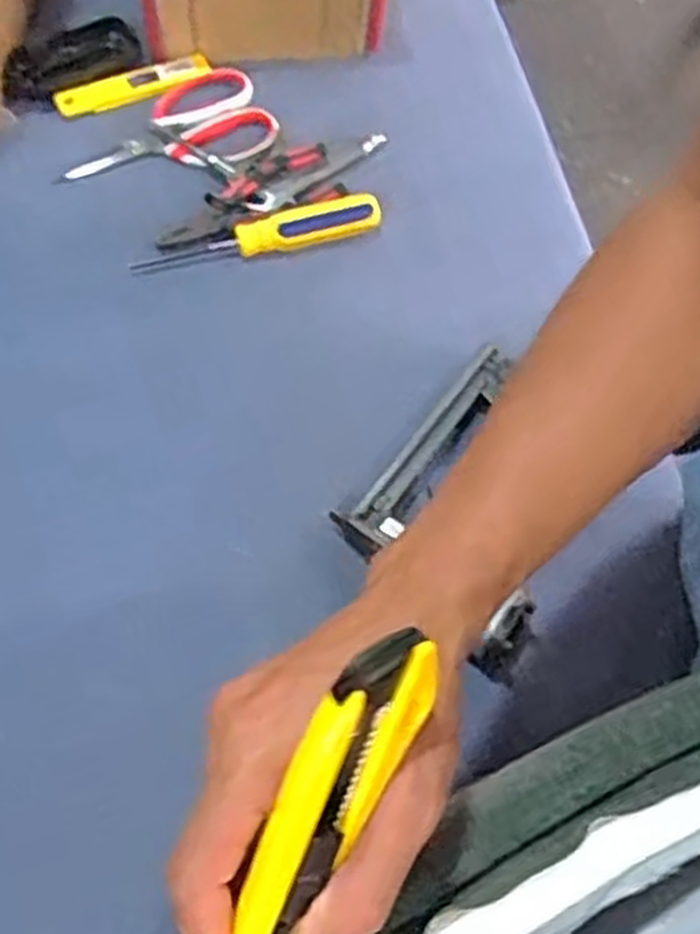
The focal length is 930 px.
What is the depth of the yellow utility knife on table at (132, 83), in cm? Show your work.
Opposite edges: (55, 110), (210, 65)
Physical span ≈ 13.8 cm
Span in pixels = sqrt((210 - 55)^2 + (110 - 65)^2) = 161 px
Distance = focal length * physical span / span in pixels = 930 * 13.8 / 161 = 79.7 cm
